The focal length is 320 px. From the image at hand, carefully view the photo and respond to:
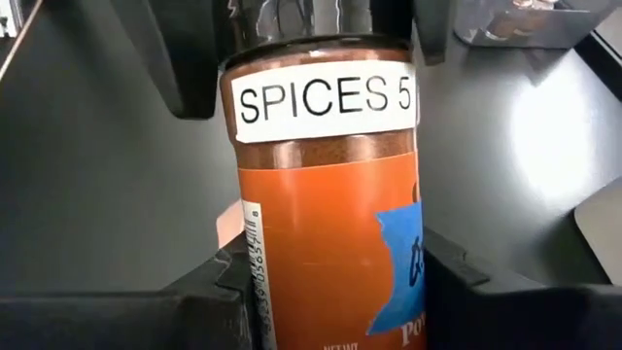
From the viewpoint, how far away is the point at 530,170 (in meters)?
0.32

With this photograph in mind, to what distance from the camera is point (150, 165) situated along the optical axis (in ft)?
0.92

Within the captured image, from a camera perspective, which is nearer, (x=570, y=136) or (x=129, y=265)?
(x=129, y=265)

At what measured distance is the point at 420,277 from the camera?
2.83 inches

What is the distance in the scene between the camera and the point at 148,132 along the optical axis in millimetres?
299

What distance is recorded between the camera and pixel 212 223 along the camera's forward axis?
10.15 inches

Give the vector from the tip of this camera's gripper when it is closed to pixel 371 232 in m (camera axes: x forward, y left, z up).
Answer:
(-0.044, -0.002, 0.006)

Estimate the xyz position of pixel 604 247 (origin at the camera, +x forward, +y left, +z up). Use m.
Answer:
(0.262, -0.247, -0.064)

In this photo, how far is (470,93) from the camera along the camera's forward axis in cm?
37.2

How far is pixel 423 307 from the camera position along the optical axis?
0.243ft

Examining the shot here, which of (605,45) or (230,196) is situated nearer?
(230,196)

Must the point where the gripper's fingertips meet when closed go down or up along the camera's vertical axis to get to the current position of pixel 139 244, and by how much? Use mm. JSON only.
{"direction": "down", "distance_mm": 38}

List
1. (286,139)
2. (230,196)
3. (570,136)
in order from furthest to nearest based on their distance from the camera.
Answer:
(570,136)
(230,196)
(286,139)

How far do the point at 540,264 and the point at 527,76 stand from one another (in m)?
0.26

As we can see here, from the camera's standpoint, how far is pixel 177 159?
28.6cm

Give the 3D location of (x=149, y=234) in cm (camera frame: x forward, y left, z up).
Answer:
(24.8, 12.6, -5.0)

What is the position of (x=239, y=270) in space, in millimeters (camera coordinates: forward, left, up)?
(66, 14, -21)

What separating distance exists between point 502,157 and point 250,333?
1.114 feet

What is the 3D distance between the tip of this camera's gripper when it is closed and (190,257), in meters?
0.17

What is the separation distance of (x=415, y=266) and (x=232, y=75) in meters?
0.06

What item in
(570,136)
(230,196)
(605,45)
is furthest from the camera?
(605,45)

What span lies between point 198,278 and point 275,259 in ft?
0.05

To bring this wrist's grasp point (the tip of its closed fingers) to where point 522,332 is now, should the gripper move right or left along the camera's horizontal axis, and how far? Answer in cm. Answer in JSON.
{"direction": "right", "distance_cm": 2.2}

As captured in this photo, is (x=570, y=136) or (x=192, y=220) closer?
(x=192, y=220)

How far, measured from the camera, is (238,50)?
0.07 meters

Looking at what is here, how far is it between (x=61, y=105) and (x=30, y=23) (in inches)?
5.83

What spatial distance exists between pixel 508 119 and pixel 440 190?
0.14 metres
